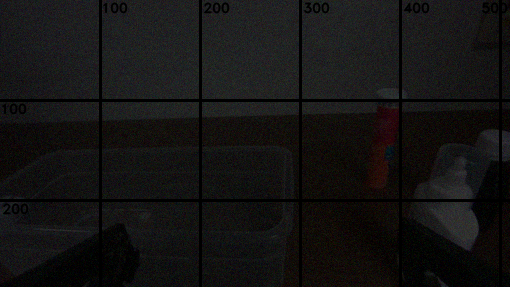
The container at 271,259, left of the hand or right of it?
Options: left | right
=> right
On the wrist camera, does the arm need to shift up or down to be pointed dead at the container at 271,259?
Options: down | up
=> down
